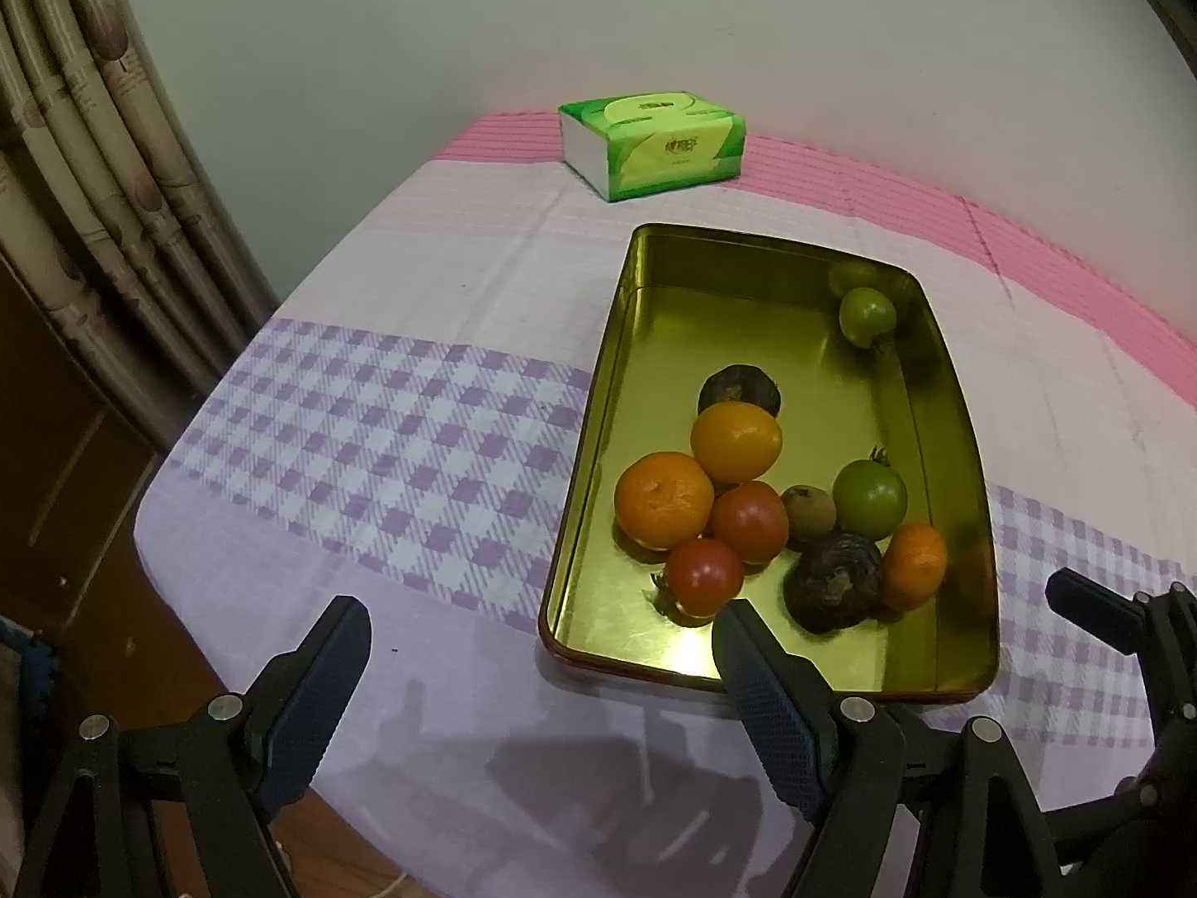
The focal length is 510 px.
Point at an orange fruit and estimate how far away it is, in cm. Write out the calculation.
Pixel: (662, 495)
Edges: (616, 520), (709, 479)
Size in pixels = sqrt((709 - 616)^2 + (520 - 479)^2) = 102 px
Actual size ≈ 4.1 cm
Depth = focal length * actual size / size in pixels = 510 * 4.1 / 102 = 20.5 cm
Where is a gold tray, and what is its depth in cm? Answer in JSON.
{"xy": [703, 301], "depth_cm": 28.6}
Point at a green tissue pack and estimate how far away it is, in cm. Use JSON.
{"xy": [640, 144], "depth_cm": 32.6}
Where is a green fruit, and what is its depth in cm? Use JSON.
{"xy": [868, 495], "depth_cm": 18.1}
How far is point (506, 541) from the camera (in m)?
0.222
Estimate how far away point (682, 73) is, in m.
0.404
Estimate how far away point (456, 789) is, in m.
0.165
